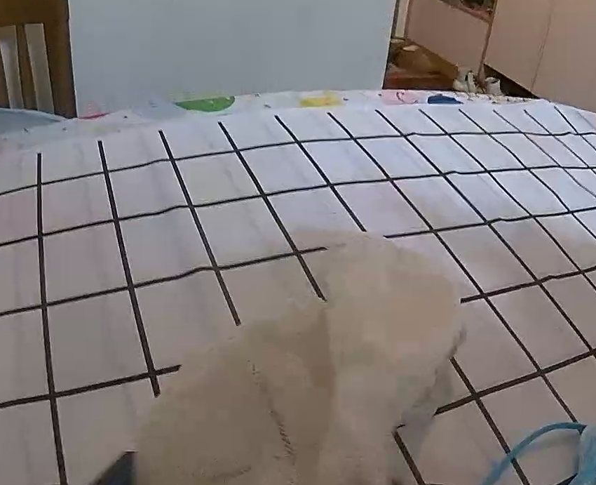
Looking at pixel (435,169) and pixel (423,467), the one further back is pixel (435,169).
From the viewpoint of this photo, pixel (272,189) is 27.6 cm away.
Along the depth axis, pixel (561,71) lies beyond pixel (129,359) by 179.2 cm.
From the viewpoint of this photo, pixel (545,65) is 204.4 cm away.
